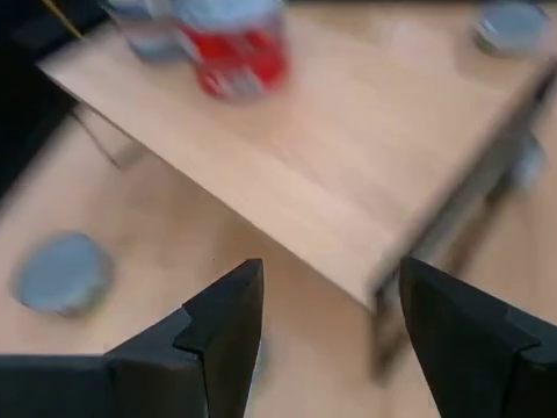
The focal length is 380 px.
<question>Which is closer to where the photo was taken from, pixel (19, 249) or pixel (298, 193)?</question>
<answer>Pixel (298, 193).</answer>
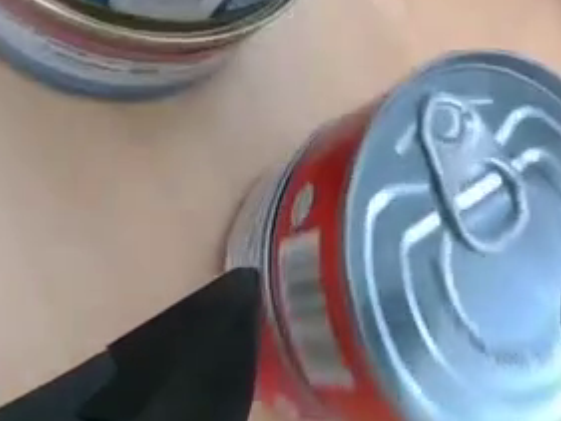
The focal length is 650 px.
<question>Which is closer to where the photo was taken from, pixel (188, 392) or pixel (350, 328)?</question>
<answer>Pixel (188, 392).</answer>
